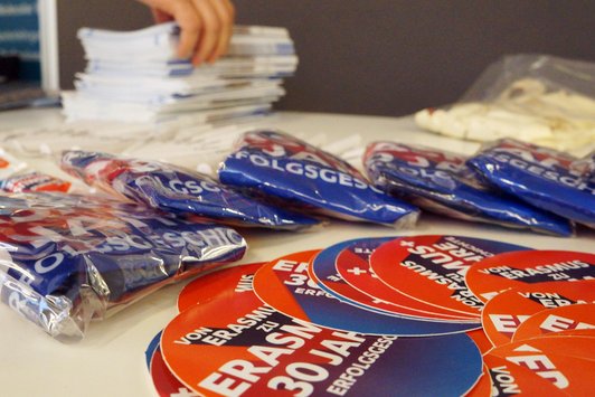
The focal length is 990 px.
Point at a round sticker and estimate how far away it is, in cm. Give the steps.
Location: (328, 309)
Opposite edges: (254, 277), (478, 327)
Size in the image = √((478 − 254)² + (327 − 277)²) = 230 px
Physical size ≈ 9.3 cm
Depth = focal length × physical size ÷ size in the image = 990 × 9.3 ÷ 230 = 40.0 cm
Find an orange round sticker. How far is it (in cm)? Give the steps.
Location: (435, 268)
Opposite edges: (370, 266), (526, 248)
Size in the image = √((526 − 370)² + (266 − 248)²) = 157 px
Physical size ≈ 7.0 cm
Depth = focal length × physical size ÷ size in the image = 990 × 7.0 ÷ 157 = 44.1 cm
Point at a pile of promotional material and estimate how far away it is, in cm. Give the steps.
Location: (175, 81)
Opposite edges: (63, 94), (295, 67)
Size in the image = √((295 − 63)² + (94 − 67)²) = 234 px
Physical size ≈ 21.2 cm
Depth = focal length × physical size ÷ size in the image = 990 × 21.2 ÷ 234 = 89.7 cm
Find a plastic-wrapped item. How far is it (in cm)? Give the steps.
Location: (177, 190)
Opposite edges: (63, 159), (315, 224)
Size in the image = √((315 − 63)² + (224 − 159)²) = 260 px
Physical size ≈ 12.5 cm
Depth = focal length × physical size ÷ size in the image = 990 × 12.5 ÷ 260 = 47.6 cm
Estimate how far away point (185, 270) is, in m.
0.416
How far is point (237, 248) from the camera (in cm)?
43.8
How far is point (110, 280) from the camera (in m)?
0.387
